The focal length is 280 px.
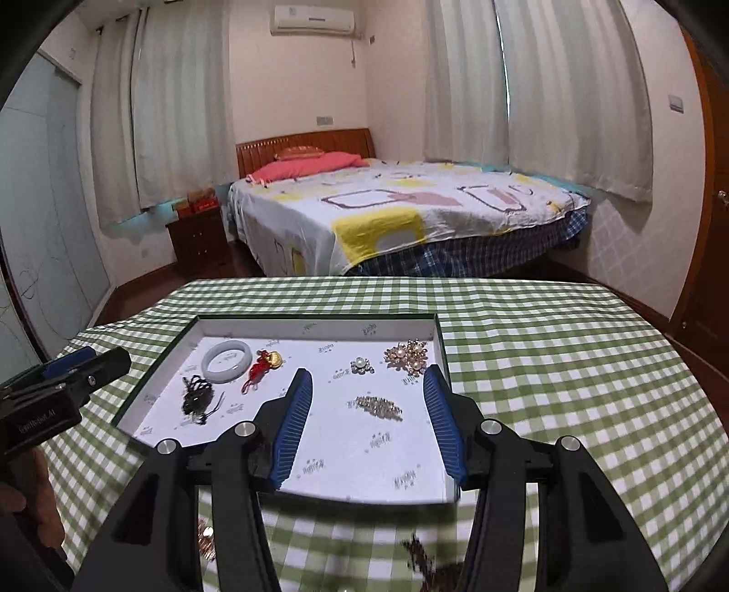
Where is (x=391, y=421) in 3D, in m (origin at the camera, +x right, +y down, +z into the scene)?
(0.021, 0.101, 0.229)

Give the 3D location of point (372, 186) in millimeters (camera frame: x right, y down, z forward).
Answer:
(15, -429, 946)

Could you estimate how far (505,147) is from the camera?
4.559ft

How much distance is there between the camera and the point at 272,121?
6.651ft

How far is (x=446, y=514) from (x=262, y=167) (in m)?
2.577

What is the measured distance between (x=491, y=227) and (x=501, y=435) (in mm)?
786

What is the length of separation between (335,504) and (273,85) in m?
2.859

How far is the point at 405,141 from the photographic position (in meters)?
2.182

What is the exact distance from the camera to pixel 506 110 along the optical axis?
1.250 metres

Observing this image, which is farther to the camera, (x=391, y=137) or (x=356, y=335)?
(x=391, y=137)

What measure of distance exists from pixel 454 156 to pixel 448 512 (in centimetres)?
201.1

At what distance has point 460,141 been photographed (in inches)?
62.43

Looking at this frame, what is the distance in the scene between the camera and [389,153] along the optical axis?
2.418 meters

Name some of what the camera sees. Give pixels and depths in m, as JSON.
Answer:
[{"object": "larger gold-and-pearl brooch", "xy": [410, 358], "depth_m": 0.288}, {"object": "small pearl brooch", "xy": [362, 364], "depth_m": 0.287}]

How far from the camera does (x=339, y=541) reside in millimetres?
140

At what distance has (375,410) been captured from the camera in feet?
0.794

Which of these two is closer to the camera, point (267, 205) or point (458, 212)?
point (458, 212)

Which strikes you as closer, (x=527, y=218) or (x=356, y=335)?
(x=356, y=335)
